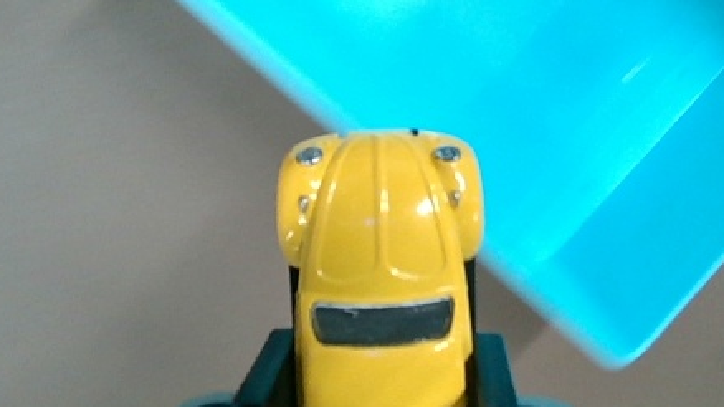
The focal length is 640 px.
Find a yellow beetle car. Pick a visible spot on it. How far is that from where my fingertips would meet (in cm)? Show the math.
Where the fingertips would meet: at (390, 368), depth ≈ 16.4 cm
Yellow beetle car: at (379, 207), depth ≈ 14.0 cm
Forward = object depth - fingertip depth = 14.0 - 16.4 = -2.4 cm
Right of the fingertips ≈ -0.1 cm
Down from the fingertips ≈ -4.4 cm
Straight-line distance = √(forward² + right² + down²) = √((-2.4)² + (-0.1)² + (-4.4)²) = 5.0 cm
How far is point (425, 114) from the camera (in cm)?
37.8
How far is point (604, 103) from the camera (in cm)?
40.8
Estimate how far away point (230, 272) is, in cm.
36.8
